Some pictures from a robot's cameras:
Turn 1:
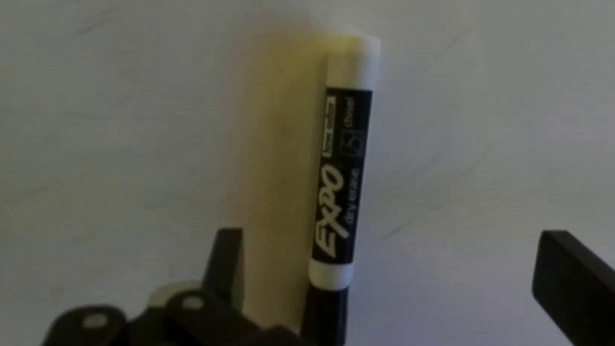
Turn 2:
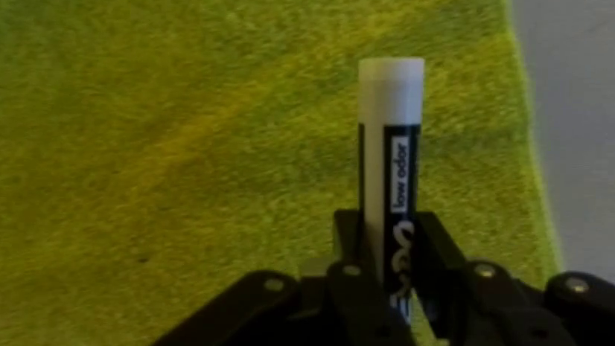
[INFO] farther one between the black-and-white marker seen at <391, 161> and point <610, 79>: Point <610, 79>
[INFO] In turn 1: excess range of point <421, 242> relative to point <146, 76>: 4.4 cm
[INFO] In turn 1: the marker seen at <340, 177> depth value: 20.1 cm
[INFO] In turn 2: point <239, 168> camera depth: 20.7 cm
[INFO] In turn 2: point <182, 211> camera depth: 21.3 cm
